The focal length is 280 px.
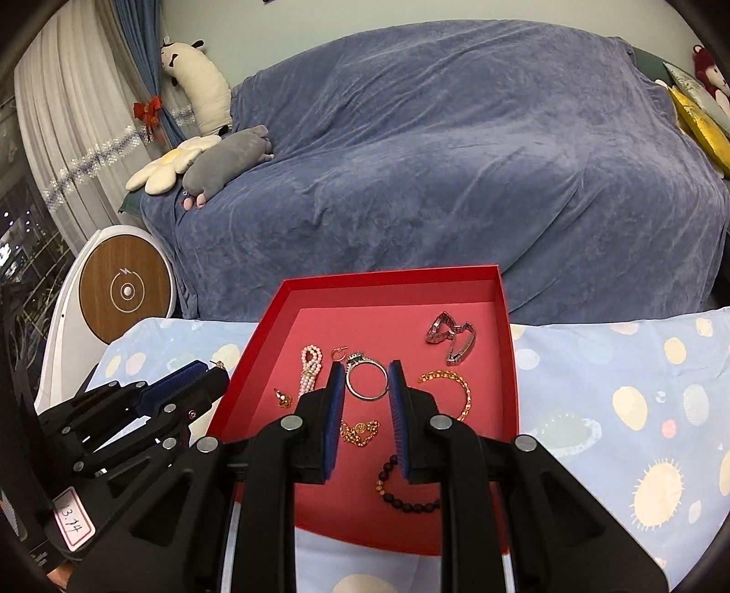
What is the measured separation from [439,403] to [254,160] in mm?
1177

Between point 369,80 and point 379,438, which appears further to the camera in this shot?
point 369,80

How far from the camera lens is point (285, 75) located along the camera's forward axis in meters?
1.01

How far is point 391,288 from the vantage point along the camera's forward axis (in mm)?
298

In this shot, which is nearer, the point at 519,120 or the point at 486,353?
the point at 486,353

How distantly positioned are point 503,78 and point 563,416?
1.04m

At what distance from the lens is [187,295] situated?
108.0 cm

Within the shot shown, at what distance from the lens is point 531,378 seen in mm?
206

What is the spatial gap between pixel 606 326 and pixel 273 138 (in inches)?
54.27

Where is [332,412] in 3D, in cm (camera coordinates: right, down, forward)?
(-1.1, 3.8, 8.7)

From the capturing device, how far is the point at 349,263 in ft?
2.59

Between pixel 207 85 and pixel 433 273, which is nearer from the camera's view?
pixel 433 273

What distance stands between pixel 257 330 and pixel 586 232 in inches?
28.28

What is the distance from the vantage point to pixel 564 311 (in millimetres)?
604

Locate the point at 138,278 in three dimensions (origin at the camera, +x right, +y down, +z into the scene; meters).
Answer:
(-0.915, -0.070, 0.857)

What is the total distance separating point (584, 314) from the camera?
0.58m

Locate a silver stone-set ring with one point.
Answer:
[365, 380]

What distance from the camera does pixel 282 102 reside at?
1.08 metres
